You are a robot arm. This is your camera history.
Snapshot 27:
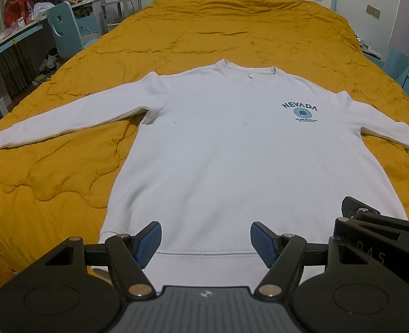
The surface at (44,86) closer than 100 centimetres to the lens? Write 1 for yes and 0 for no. 1
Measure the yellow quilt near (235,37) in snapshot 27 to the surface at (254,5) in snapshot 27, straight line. Straight line: 71.6 centimetres.
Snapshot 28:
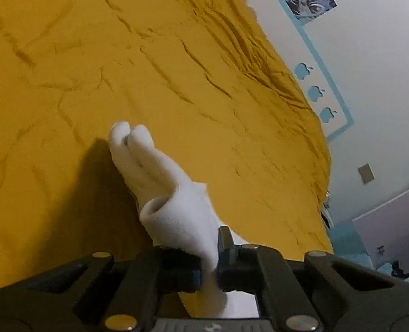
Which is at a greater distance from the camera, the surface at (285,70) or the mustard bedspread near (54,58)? The surface at (285,70) is further.
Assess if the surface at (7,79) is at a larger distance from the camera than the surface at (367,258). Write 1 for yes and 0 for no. 0
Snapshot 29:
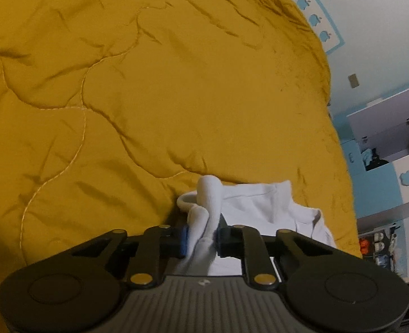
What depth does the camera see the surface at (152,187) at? Approximately 13.2 centimetres.
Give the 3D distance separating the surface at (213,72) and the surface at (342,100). They're about 235.9 centimetres apart.
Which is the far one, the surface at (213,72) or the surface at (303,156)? Looks like the surface at (303,156).
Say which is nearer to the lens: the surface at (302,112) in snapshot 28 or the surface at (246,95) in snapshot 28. The nearer one is the surface at (246,95) in snapshot 28.
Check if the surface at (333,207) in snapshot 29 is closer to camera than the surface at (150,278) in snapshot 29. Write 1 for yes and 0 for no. 0
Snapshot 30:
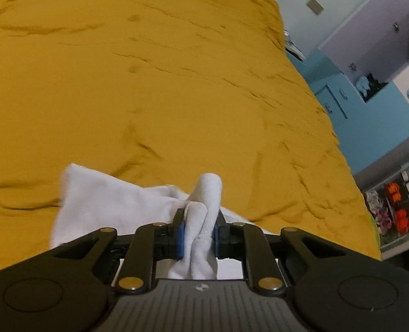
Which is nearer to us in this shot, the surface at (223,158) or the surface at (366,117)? The nearer one is the surface at (223,158).
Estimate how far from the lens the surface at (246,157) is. About 41.2 centimetres.
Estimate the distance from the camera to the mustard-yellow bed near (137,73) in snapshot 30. Close to 37.6 centimetres.
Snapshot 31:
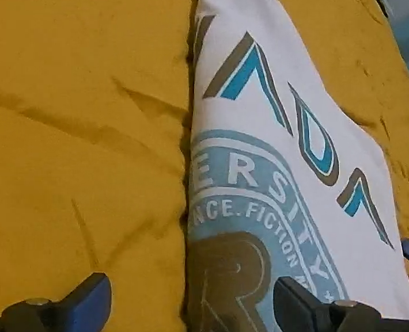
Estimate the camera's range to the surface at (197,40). I'd estimate 28.2 centimetres.
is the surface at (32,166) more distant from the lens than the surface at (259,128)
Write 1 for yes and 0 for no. 0
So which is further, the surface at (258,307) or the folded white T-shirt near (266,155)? The folded white T-shirt near (266,155) lies farther out.
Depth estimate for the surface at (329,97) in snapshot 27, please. Approximately 62.9 centimetres.
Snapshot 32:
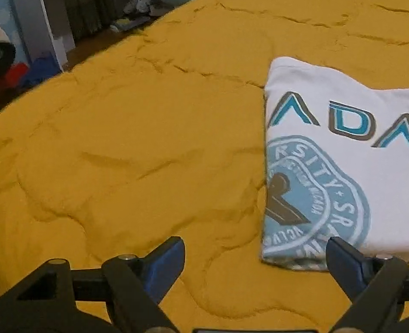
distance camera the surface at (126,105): About 45.7 centimetres.
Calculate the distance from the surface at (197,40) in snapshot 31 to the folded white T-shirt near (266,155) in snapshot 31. 9.5 centimetres
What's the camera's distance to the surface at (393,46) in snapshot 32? Estimated at 59.7 centimetres.
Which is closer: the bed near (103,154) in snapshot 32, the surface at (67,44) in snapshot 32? The bed near (103,154) in snapshot 32 is closer.
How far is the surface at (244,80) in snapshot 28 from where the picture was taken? 143.4 centimetres.
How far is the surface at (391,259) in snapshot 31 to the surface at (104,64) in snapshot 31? roughly 27.2 centimetres
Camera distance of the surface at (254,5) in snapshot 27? About 135.2 centimetres from the camera.
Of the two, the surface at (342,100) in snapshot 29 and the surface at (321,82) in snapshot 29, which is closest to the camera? The surface at (321,82) in snapshot 29, I think.
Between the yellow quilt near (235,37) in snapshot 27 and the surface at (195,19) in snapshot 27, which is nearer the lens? That's the yellow quilt near (235,37) in snapshot 27.
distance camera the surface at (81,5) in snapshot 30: Estimated at 40.1 centimetres.
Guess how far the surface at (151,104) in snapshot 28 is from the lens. 48.4 centimetres, roughly.
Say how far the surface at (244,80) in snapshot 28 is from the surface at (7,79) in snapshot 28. Roughly 129.1 centimetres.
